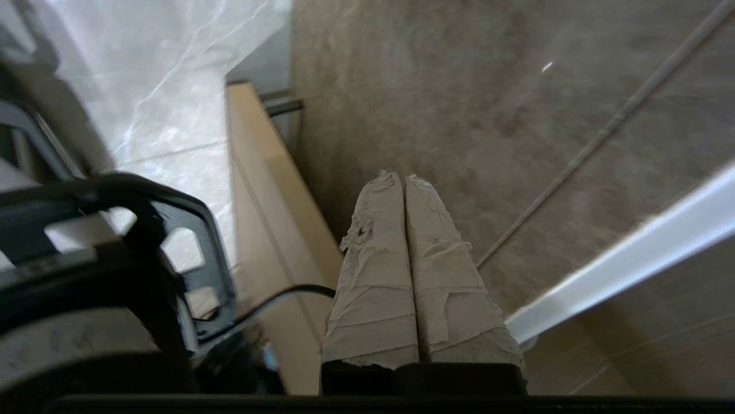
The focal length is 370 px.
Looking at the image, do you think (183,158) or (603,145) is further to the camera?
(183,158)

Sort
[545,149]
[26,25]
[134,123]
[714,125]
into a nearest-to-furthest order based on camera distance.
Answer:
[714,125] → [545,149] → [26,25] → [134,123]

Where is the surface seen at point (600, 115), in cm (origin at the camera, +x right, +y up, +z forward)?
(16.1, 6.4, 25.7)

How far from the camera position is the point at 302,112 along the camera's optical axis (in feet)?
2.38

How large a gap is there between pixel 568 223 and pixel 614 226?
1.38 inches

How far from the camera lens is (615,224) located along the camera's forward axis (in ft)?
0.89

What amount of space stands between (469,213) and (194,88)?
22.30 inches

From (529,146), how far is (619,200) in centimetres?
8.0

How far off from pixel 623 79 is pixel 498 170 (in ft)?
0.42

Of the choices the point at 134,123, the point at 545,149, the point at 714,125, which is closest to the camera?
the point at 714,125

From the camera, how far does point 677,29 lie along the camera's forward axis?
0.21m

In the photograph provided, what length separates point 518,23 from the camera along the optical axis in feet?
0.95

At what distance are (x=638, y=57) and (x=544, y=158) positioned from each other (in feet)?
0.31

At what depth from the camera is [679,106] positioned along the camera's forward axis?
0.22m

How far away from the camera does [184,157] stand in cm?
81.0

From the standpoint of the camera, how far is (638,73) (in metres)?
0.23

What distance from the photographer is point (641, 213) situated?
0.25 m

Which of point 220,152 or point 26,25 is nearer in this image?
point 26,25

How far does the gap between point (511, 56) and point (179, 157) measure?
72.8 centimetres

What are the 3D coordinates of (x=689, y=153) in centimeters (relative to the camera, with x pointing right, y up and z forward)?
(19.2, 3.2, 22.1)

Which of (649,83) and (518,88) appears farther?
(518,88)

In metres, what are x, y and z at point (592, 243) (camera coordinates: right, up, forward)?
(0.175, -0.028, 0.290)

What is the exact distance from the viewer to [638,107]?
0.778 feet
